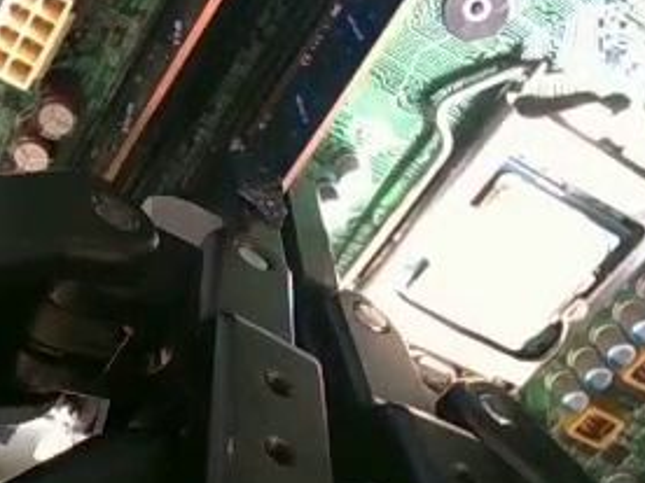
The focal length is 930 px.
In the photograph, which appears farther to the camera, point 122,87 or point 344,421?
point 122,87

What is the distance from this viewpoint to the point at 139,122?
5.79 inches

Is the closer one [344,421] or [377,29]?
[344,421]

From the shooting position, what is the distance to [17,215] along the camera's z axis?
3.91 inches

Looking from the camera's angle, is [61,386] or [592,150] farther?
[592,150]

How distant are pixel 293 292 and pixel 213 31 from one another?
52 mm

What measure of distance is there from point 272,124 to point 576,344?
8.7cm

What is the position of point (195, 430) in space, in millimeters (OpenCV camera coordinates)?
(-12, 18, 85)

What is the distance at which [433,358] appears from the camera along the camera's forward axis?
0.204 metres

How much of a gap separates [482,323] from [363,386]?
3.65 inches

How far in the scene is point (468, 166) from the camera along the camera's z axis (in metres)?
0.180

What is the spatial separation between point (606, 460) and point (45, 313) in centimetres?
16.9

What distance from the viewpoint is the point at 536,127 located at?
0.584 feet

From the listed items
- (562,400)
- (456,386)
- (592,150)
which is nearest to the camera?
(456,386)

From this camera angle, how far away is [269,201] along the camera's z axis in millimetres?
147

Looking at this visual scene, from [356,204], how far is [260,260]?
6.1 cm

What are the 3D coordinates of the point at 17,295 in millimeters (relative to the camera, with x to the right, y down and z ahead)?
(-33, 6, 97)

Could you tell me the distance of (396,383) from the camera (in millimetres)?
116

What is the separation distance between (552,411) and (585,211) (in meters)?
0.052

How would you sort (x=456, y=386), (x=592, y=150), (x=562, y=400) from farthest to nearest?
(x=562, y=400)
(x=592, y=150)
(x=456, y=386)

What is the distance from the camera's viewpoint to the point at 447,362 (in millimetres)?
204

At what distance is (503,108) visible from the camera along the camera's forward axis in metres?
0.176

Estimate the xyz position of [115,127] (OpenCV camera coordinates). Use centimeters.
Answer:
(-3.6, -2.0, 15.6)
